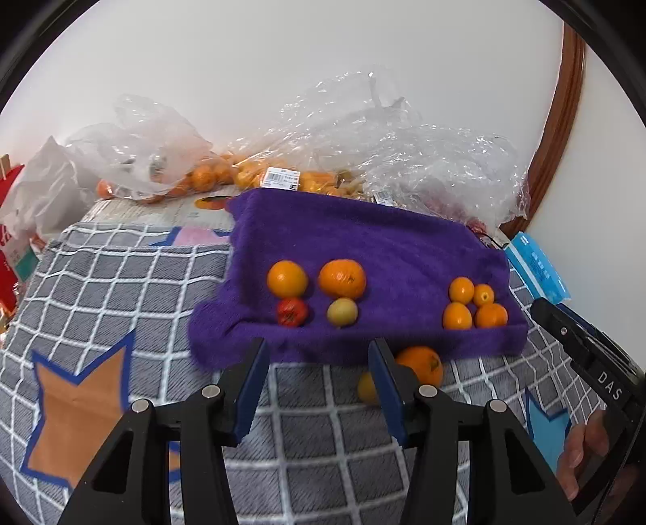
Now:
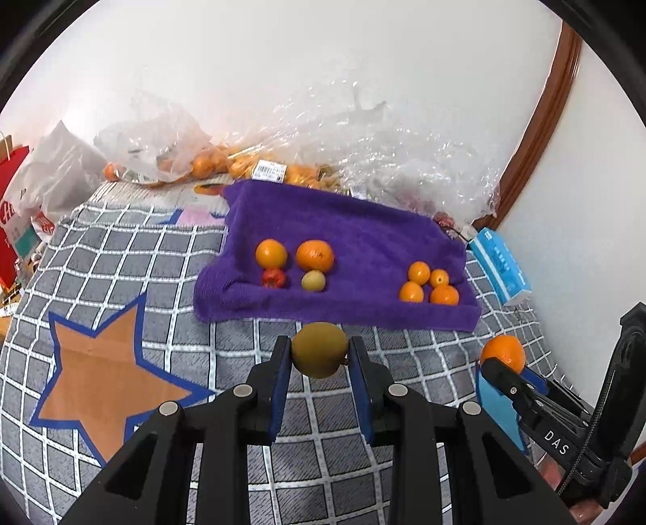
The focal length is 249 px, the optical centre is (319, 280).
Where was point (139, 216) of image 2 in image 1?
[131, 237]
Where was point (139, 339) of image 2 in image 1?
[126, 391]
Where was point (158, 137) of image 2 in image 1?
[147, 145]
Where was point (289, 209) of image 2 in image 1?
[306, 222]
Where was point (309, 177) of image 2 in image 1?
[327, 184]
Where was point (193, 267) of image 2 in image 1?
[191, 299]
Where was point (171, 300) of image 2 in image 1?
[164, 341]
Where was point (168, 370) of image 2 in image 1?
hidden
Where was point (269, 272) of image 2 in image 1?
[286, 304]
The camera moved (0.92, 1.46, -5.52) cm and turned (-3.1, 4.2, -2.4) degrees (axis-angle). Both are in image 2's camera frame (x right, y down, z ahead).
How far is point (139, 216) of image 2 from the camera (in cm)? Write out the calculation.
Same point in image 1: (131, 237)
Lens distortion: too large to triangulate
Depth ≈ 26.4 cm
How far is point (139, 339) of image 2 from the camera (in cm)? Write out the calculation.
Same point in image 1: (126, 391)
Lens distortion: too large to triangulate
Depth ≈ 17.4 cm
